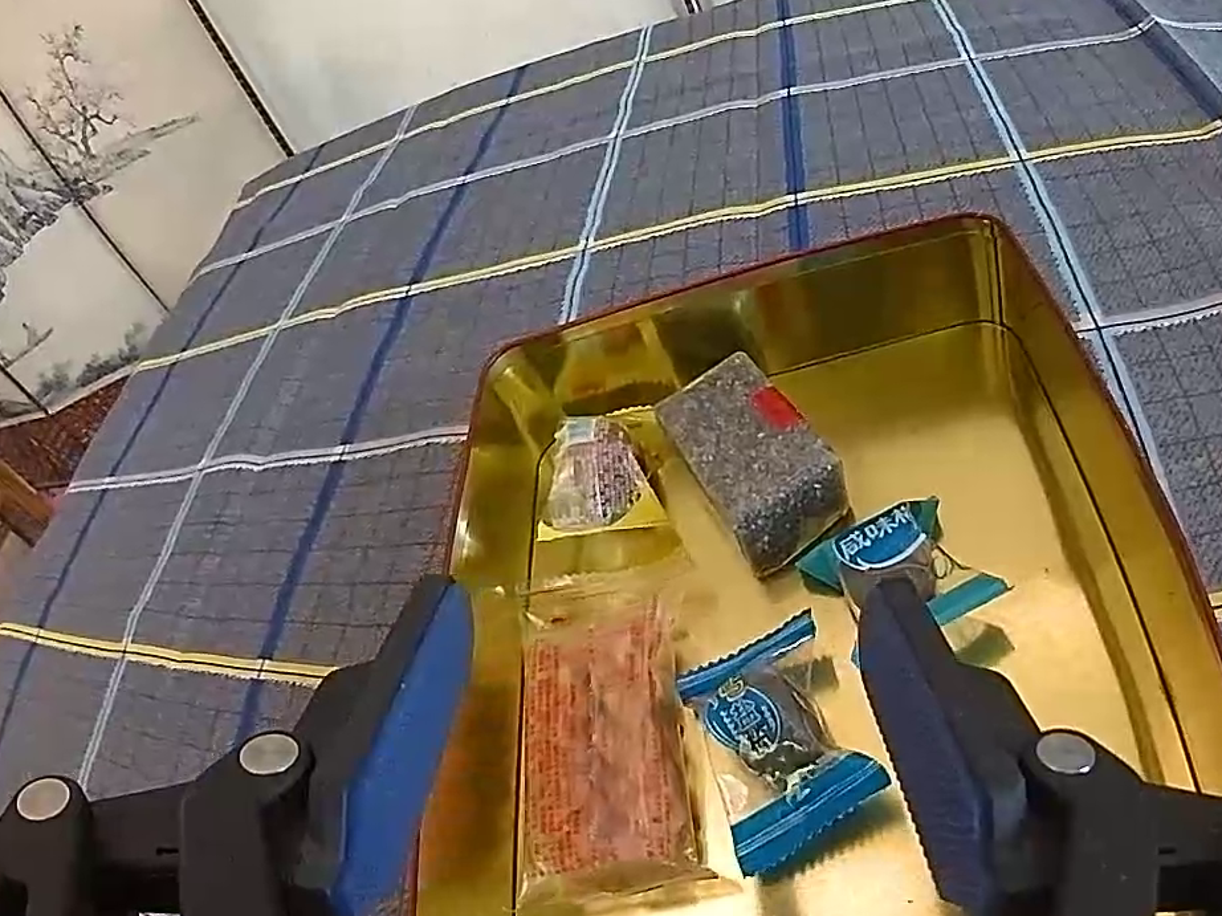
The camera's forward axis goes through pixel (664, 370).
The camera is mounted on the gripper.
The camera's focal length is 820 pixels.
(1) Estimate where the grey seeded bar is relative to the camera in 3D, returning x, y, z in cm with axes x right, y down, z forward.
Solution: (2.6, 2.0, 22.4)
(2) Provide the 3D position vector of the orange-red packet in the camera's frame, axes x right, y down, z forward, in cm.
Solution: (-1.5, 8.8, 18.8)
